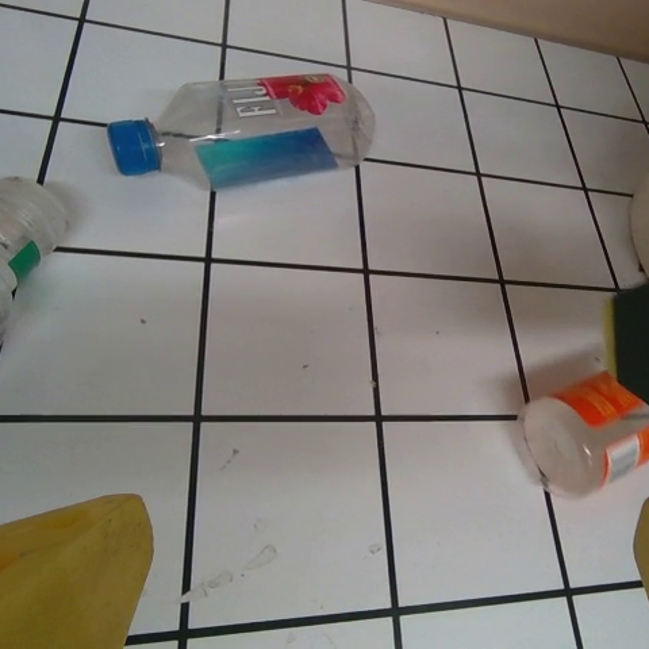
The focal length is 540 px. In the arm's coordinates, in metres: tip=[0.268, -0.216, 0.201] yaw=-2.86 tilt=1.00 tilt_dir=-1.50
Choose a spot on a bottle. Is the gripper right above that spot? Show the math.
Bottle: pixel (223, 134)
Spot straight below the gripper: (269, 585)
Error right in the picture ≈ -0.058 m
Error up in the picture ≈ 0.252 m
Picture right, in the arm's axes = (cos(yaw), sin(yaw)) = (cos(-2.86), sin(-2.86)) = (-0.961, -0.278)
Picture up, in the arm's axes = (-sin(yaw), cos(yaw)) = (0.278, -0.961)
Move = error right · picture right + error up · picture up = -0.058 · (-0.961, -0.278) + 0.252 · (0.278, -0.961) = (0.126, -0.226) m
Target = tip + move = (0.268, -0.216) + (0.126, -0.226) = (0.394, -0.442) m
Length of the move = √(0.126² + (-0.226)²) = 0.259 m
Lined up (within 0.02 m)? 0.259 ≥ 0.02, so no
